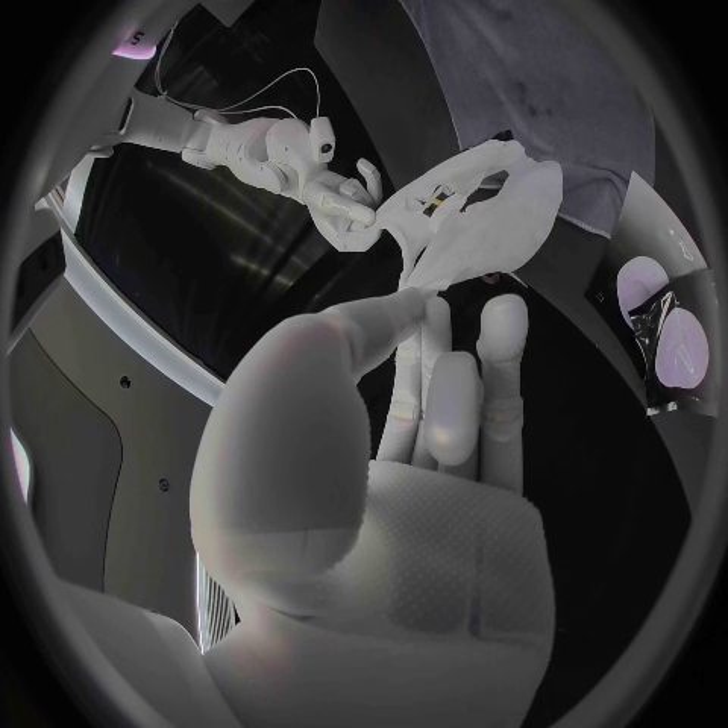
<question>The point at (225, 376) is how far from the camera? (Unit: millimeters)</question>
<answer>~1286 mm.</answer>
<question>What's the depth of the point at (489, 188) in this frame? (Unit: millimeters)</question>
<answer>~258 mm.</answer>
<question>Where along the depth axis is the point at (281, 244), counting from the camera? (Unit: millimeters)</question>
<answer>~928 mm.</answer>
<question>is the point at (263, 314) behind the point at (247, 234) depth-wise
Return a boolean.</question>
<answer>True</answer>
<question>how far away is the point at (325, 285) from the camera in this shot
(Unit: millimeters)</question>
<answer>~1144 mm.</answer>
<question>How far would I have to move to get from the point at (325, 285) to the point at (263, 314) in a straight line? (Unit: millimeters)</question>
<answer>~397 mm.</answer>
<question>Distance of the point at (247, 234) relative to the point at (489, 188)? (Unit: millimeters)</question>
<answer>~1013 mm.</answer>
